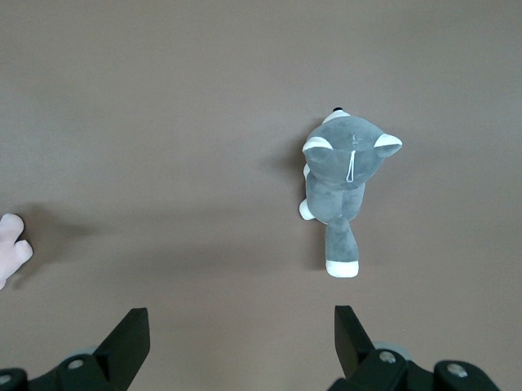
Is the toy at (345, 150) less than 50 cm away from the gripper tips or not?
Yes.

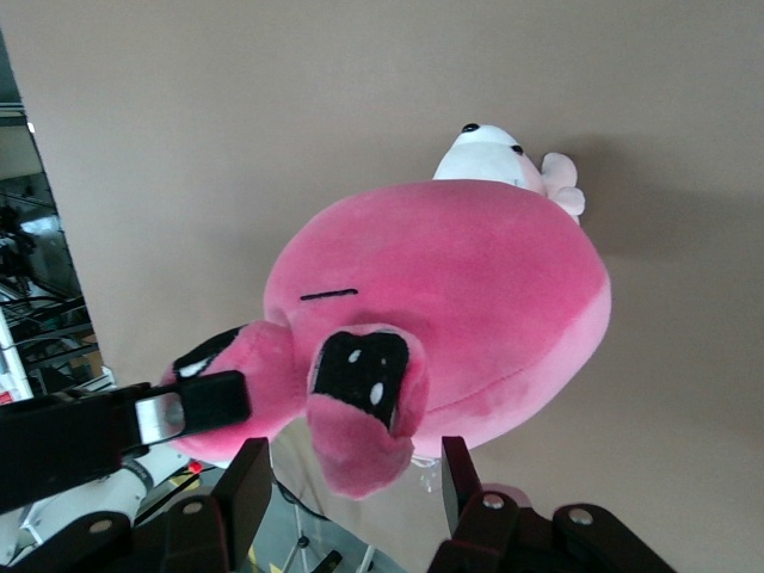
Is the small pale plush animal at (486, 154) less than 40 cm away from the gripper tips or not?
Yes.

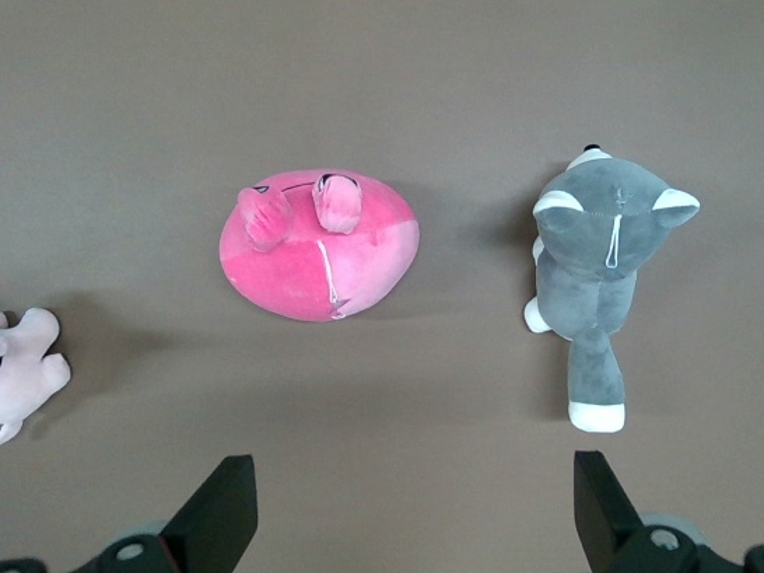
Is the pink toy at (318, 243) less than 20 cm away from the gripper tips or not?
No.

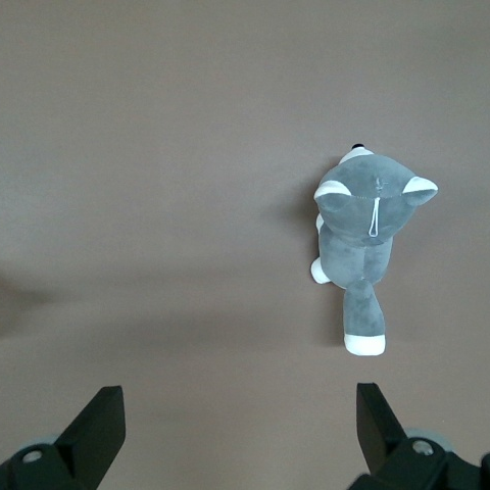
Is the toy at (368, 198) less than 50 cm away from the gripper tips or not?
Yes.

